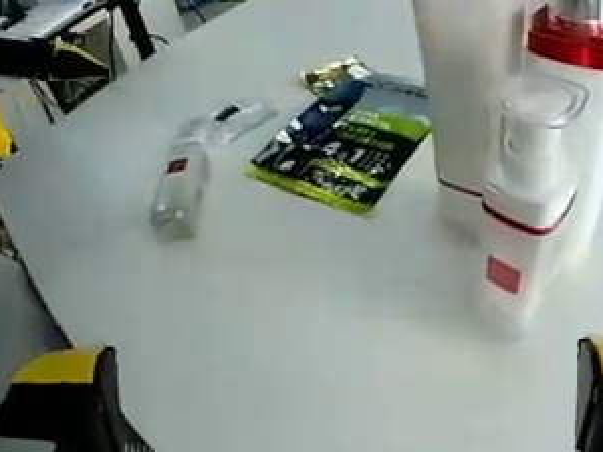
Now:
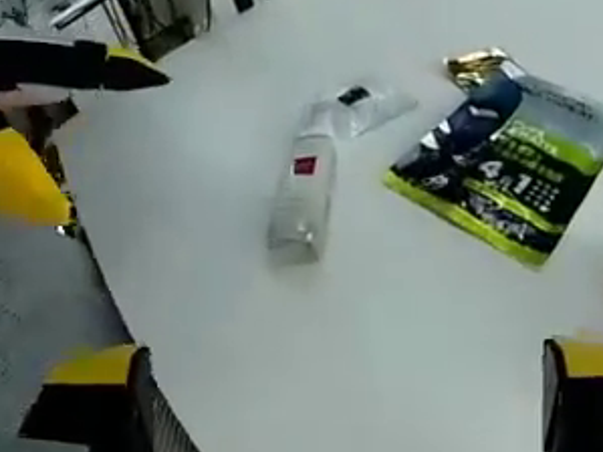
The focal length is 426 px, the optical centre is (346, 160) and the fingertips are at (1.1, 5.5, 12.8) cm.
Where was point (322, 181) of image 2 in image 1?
[192, 176]
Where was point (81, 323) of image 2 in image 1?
[22, 335]
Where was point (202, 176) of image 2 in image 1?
[107, 191]
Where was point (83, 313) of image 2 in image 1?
[23, 326]
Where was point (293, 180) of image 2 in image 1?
[168, 177]
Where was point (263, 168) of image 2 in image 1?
[151, 176]
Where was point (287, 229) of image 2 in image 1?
[158, 211]
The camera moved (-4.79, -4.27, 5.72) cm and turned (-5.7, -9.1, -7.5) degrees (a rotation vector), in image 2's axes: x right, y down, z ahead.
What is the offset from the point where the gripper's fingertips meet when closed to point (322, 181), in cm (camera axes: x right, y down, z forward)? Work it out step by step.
Same point in image 1: (192, 176)
Lens distortion: small
Without the rotation = (192, 176) rotated by (5.7, 9.1, 7.5) degrees = (266, 119)
Shift in y = 119 - 181 = -62 px
Pixels from centre = 119 - 160 = -41 px
Depth = (focal length × move down - pixels from centre × move ahead) / shift = (426 × (-4.27) - (-41) × 5.72) / (-62) = (-1819.02 - (-234.52)) / (-62) = -1584.5 / (-62) = 25.6 cm
Right of the camera = (x - centre x) × depth / focal length = (322 - 346) × 25.6 / 426 = -1.4 cm
Down from the camera = (y - centre y) × depth / focal length = (181 - 160) × 25.6 / 426 = 1.3 cm
Offset = (right, down, depth) - fingertips = (-1.4, 1.3, 25.6) - (1.1, 5.5, 12.8) = (-2.5, -4.2, 12.8) cm
Between the fingers? no
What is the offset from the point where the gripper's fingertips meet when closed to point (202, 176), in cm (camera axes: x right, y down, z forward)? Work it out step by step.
Same point in image 1: (107, 191)
Lens distortion: significant, but it mostly cancels in the depth
Without the rotation = (107, 191) rotated by (5.7, 9.1, 7.5) degrees = (190, 123)
Shift in y = 123 - 176 = -53 px
Pixels from centre = 123 - 160 = -37 px
Depth = (focal length × move down - pixels from centre × move ahead) / shift = (426 × (-4.27) - (-37) × 5.72) / (-53) = (-1819.02 - (-211.64)) / (-53) = -1607.38 / (-53) = 30.3 cm
Right of the camera ≈ -10.7 cm
Down from the camera ≈ 1.2 cm
Offset = (right, down, depth) - fingertips = (-10.7, 1.2, 30.3) - (1.1, 5.5, 12.8) = (-11.8, -4.3, 17.5) cm
Between the fingers? no
